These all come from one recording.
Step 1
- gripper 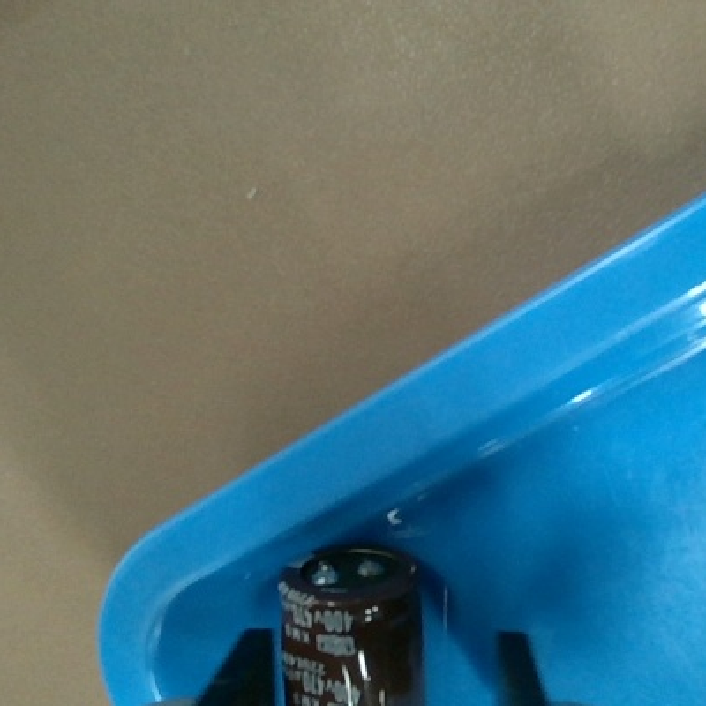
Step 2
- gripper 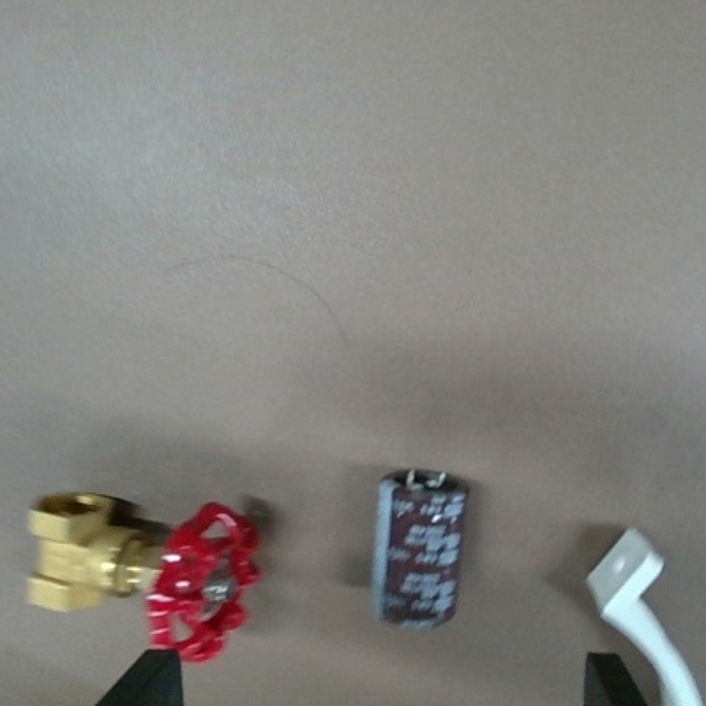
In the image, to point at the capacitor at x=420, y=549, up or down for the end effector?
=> up
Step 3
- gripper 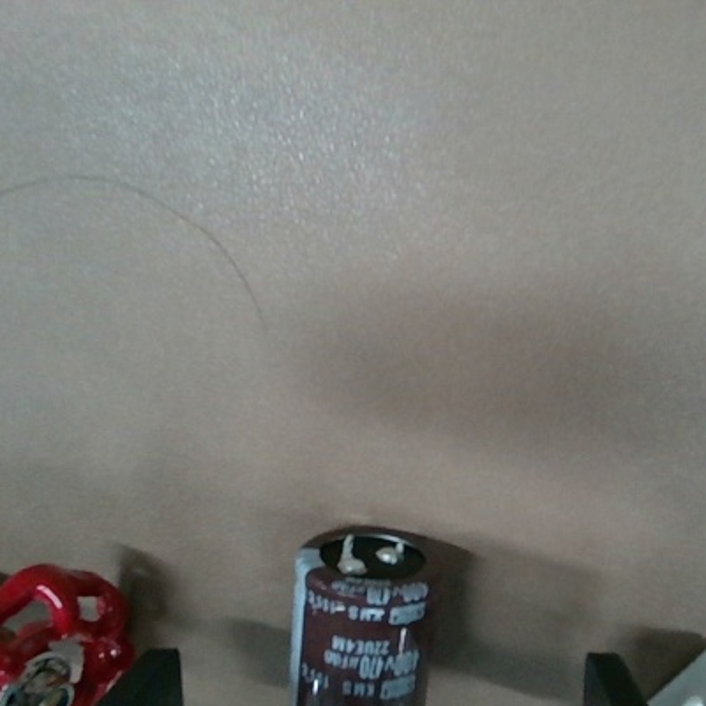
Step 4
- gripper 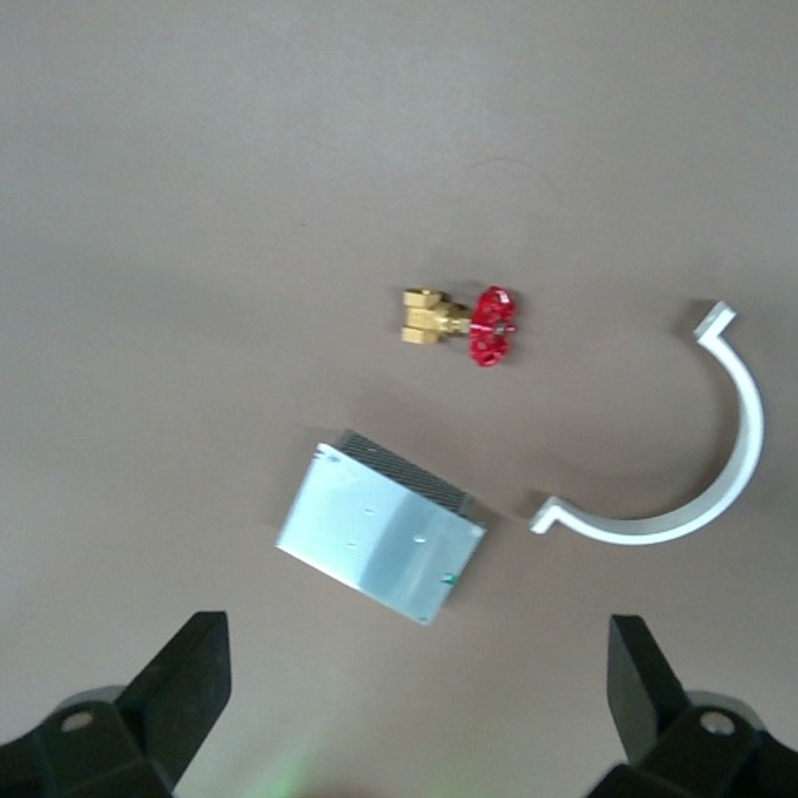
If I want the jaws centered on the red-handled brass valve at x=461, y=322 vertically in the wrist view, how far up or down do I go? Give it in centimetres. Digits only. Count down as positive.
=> -9.4
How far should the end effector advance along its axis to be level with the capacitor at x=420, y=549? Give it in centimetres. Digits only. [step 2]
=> 5.6
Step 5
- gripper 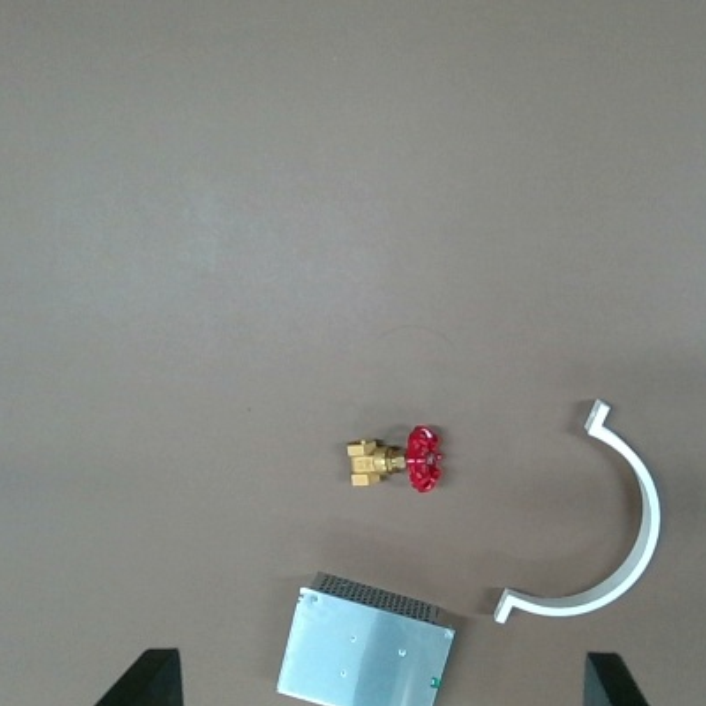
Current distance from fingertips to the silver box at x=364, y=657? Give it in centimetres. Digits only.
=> 41.5
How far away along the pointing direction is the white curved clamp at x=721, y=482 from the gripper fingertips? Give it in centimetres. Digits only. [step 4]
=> 27.4
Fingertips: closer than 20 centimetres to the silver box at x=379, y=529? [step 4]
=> no
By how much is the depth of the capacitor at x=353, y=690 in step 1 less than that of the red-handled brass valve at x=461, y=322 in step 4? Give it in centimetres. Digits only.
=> 28.7
